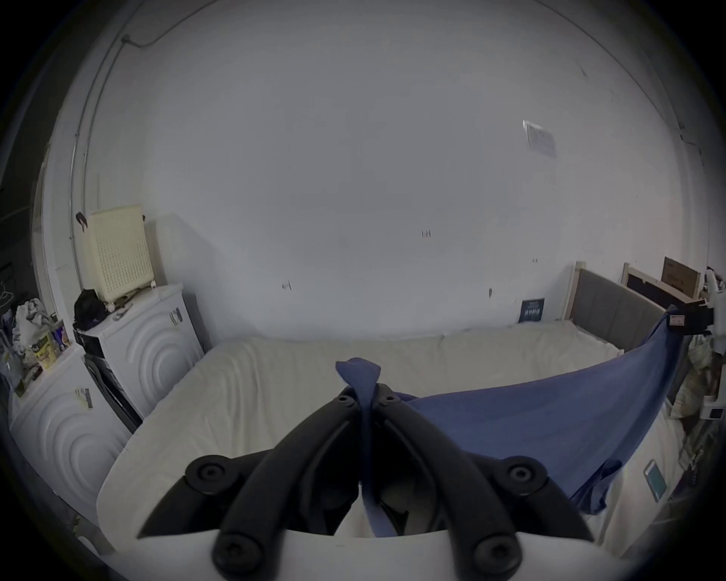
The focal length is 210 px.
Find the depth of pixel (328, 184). 32in
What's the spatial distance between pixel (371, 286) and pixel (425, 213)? 15in
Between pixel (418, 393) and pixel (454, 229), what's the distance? 26in
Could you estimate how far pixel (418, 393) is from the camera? 25in
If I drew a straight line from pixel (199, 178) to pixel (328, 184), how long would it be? 28in
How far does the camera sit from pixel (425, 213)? 33in
